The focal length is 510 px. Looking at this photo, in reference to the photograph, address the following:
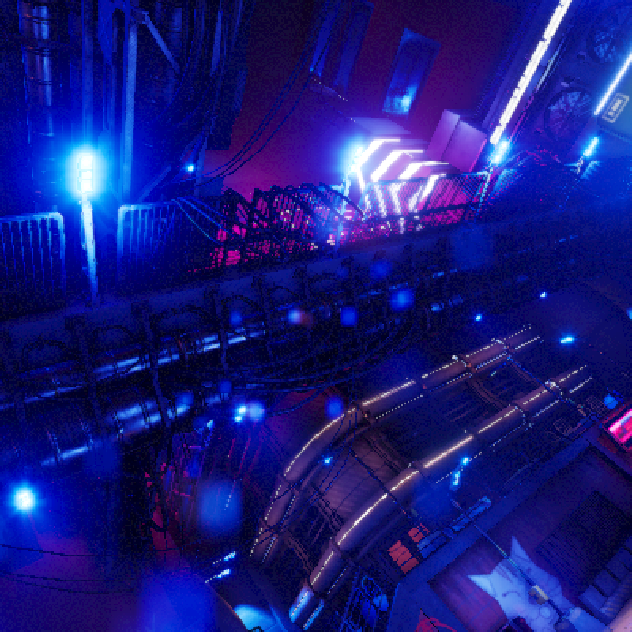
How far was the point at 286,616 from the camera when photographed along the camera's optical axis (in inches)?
1216

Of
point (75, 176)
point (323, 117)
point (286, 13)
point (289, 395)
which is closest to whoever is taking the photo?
point (75, 176)

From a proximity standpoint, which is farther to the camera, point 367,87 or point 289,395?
point 367,87

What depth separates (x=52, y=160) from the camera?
1385 centimetres

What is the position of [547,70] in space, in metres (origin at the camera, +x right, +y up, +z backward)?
(16.52, 17.50, -39.68)

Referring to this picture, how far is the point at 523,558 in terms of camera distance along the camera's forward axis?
1748cm

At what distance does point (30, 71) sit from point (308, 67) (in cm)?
6153

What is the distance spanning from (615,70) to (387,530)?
34827 mm

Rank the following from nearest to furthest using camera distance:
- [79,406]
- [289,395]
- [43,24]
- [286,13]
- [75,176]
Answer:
[79,406]
[43,24]
[75,176]
[289,395]
[286,13]

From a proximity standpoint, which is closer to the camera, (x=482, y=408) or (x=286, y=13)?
(x=482, y=408)

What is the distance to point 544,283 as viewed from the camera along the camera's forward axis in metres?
25.2

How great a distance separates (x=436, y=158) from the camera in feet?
158

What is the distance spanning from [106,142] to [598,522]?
20.8 meters

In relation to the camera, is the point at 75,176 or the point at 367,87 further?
the point at 367,87

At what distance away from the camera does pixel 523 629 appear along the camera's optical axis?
1468cm

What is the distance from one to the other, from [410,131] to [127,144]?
4871cm

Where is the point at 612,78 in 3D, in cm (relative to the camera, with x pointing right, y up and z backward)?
(2051, 1637, -3870)

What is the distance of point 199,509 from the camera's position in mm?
32811

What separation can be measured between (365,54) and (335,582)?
55693 millimetres

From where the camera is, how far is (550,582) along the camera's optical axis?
17049 mm

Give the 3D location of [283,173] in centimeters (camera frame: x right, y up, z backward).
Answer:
(-459, 1854, -6856)

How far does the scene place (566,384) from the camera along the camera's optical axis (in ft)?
118

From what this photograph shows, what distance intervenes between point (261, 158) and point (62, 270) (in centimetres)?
6207
